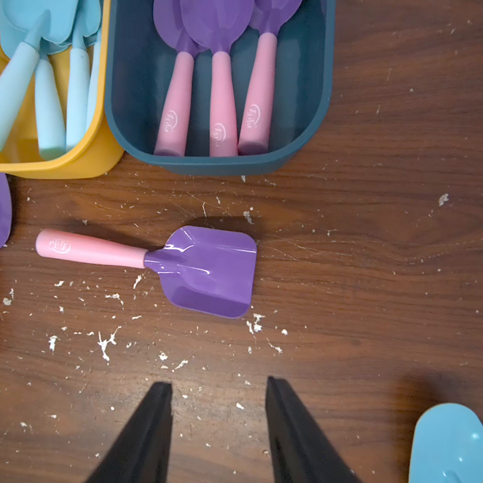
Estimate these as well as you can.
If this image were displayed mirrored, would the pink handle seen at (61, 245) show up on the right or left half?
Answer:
Right
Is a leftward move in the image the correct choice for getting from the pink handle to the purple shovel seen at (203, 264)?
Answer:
No
